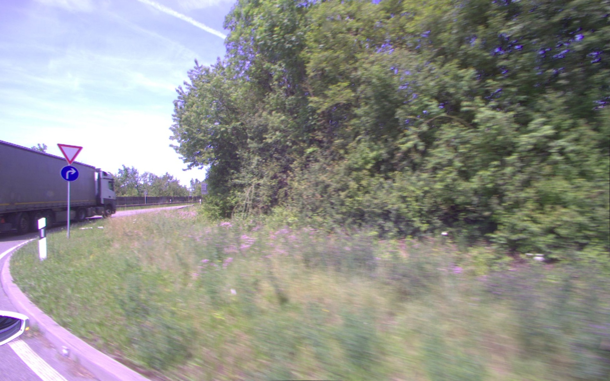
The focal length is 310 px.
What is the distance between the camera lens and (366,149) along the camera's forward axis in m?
9.96

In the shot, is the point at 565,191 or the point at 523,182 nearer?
the point at 565,191

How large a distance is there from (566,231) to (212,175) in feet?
52.8

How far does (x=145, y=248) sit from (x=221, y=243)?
2544 mm

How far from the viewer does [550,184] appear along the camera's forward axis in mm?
6214

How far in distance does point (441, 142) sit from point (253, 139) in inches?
521

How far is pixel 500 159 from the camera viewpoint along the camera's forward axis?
7012mm

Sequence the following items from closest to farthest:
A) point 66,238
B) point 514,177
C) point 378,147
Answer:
point 514,177 < point 378,147 < point 66,238

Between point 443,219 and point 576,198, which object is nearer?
point 576,198

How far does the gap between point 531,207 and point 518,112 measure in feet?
7.60

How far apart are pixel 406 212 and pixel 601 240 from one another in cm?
390

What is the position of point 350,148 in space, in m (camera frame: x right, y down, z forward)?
(1.41, -1.46, 9.81)

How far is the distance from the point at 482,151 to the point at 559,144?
1.43m

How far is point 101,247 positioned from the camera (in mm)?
9104

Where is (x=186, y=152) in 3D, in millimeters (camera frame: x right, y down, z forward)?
(-6463, -2286, 16973)

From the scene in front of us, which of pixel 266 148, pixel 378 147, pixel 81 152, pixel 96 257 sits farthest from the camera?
pixel 266 148

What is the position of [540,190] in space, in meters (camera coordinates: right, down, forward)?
(4.73, -0.12, 6.27)

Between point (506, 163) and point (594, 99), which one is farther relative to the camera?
point (506, 163)

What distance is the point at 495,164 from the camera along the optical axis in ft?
22.8

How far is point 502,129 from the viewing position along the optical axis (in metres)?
6.73

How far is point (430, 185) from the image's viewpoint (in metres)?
8.66

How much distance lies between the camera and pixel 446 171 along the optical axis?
841cm

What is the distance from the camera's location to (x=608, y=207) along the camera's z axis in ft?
19.1
